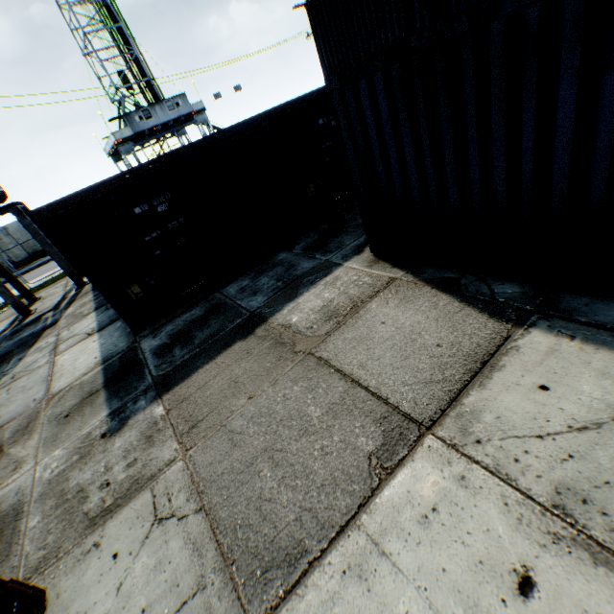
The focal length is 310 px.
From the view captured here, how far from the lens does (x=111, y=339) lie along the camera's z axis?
24.2ft

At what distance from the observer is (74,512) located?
11.9ft

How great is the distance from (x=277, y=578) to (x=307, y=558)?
0.88 feet

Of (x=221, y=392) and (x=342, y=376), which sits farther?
(x=221, y=392)

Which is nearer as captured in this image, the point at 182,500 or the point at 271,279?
the point at 182,500

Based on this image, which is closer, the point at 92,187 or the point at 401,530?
the point at 401,530

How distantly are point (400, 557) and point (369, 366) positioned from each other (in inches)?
75.3

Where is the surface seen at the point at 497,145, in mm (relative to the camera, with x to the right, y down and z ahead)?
(2135, -1812, 3441)

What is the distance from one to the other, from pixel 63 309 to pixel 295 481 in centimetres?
1200

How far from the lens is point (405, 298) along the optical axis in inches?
183

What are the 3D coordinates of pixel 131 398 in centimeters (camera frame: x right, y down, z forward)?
(-290, 152, 508)

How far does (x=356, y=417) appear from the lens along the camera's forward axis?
3.31m

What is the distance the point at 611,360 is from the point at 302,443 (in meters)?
3.06

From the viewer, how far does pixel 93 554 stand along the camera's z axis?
3111mm

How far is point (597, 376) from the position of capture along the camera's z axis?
9.11ft

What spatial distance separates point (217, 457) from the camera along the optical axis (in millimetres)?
3537

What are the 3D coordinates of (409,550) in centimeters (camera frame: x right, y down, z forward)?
(75, 179, 227)

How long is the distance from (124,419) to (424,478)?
435 centimetres

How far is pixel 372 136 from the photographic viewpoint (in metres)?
4.64

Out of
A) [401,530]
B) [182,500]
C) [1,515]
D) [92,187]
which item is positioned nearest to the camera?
[401,530]

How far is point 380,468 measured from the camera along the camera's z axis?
280cm

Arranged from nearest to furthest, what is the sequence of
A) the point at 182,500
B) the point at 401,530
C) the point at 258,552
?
the point at 401,530
the point at 258,552
the point at 182,500

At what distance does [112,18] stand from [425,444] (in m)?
47.8
